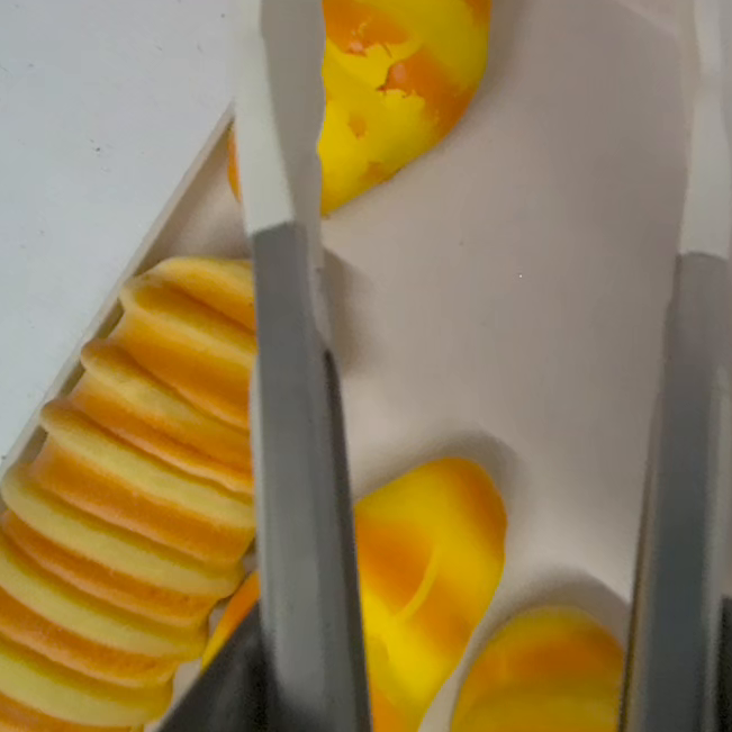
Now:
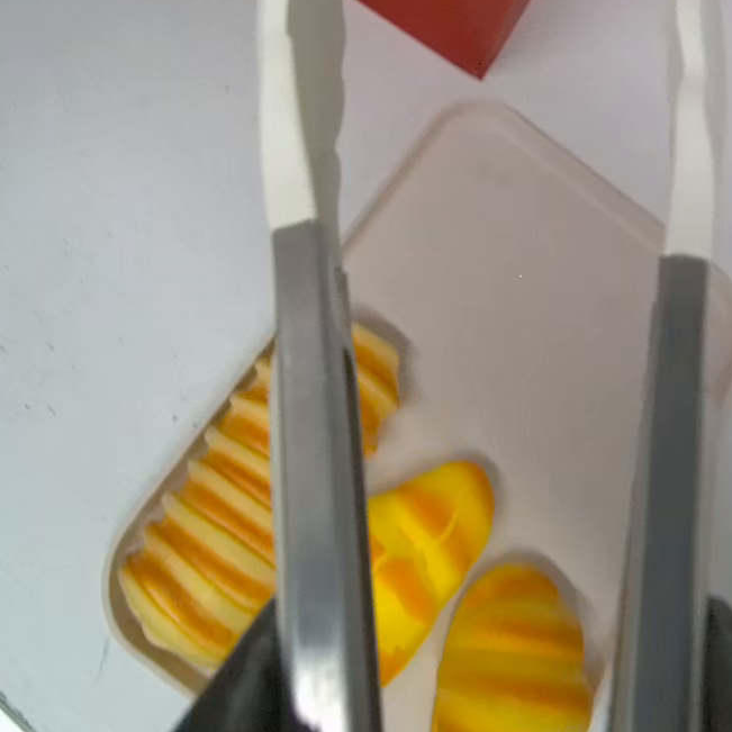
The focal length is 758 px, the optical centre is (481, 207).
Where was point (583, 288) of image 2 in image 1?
[602, 126]
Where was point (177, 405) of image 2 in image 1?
out of view
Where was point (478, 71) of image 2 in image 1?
out of view
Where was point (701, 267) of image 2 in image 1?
moved
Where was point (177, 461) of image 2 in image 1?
out of view
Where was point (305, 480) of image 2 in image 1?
moved
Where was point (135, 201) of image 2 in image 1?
out of view
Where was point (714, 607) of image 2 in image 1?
on the gripper
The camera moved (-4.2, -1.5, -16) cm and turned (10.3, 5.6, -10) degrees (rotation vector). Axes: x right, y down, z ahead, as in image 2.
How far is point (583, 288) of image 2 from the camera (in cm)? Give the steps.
Match in image 1: (602, 126)
Lens distortion: small
With the camera's turn undone = (602, 126) rotated by (-10.3, -5.6, 10) degrees = (527, 278)
Disparity in x = 527 - 583 = -56 px
Pixels from centre = 527 - 481 = 46 px
Depth = (focal length * move right - pixels from centre * move ahead) / disparity = (758 * (-4.2) - 46 * (-16)) / (-56) = (-3183.6 - (-736)) / (-56) = -2447.6 / (-56) = 43.7 cm
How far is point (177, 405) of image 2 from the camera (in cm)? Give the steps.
Match in image 1: out of view, so can't triangulate
Depth ≈ 35.9 cm
